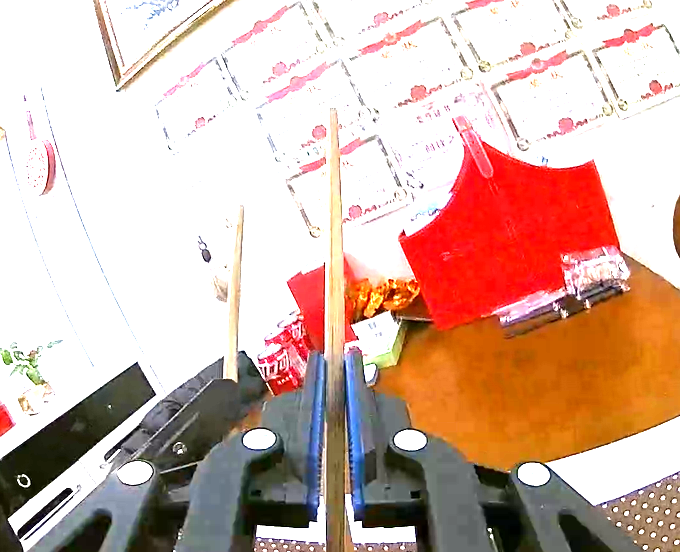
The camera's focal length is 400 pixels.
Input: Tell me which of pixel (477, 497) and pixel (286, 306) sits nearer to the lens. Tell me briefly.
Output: Pixel (477, 497), it seems.
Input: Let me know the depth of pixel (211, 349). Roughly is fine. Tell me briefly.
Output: Estimated at 123 centimetres.
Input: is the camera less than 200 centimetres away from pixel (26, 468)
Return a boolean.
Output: True
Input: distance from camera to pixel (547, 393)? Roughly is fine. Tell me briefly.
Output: About 43 centimetres.
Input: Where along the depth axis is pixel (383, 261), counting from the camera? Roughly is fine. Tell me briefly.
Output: Depth: 97 centimetres.
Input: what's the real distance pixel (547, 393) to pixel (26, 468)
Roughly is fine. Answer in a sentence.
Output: They're about 129 centimetres apart.
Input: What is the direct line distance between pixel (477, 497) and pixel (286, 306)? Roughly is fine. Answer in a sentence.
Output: It comes to 104 centimetres.
